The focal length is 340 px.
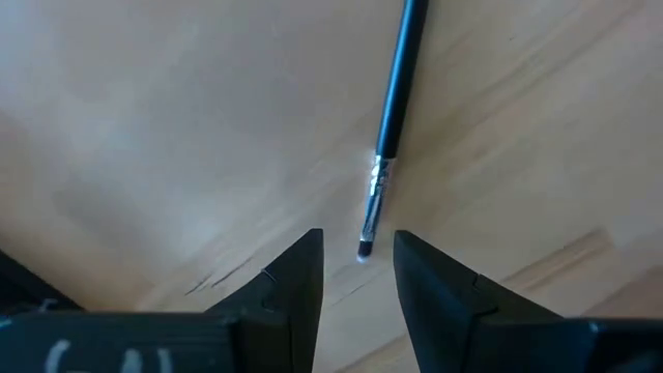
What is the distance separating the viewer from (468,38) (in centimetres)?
9.1

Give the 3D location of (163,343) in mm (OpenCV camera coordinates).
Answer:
(-18, 16, 35)

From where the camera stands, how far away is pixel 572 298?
0.124 metres

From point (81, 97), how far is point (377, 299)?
0.400 feet

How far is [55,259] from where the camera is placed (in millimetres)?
130

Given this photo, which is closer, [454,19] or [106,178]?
[454,19]

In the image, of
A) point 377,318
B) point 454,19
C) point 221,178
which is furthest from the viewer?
point 377,318

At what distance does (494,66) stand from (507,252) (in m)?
0.063

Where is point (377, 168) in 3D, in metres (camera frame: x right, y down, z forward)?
(0.014, -0.007, 0.106)

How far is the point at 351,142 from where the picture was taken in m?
0.105

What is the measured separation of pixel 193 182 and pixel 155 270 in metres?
0.043

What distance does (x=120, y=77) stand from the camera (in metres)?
0.101

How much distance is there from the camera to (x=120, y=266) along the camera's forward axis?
130 millimetres

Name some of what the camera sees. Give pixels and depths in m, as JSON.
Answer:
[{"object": "dark-handled brush", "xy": [399, 83], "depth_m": 0.094}]

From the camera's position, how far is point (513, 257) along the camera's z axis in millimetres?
118

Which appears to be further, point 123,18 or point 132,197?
point 132,197

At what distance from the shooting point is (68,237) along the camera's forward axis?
12.6cm

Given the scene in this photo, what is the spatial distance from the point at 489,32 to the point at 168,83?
9.3 centimetres
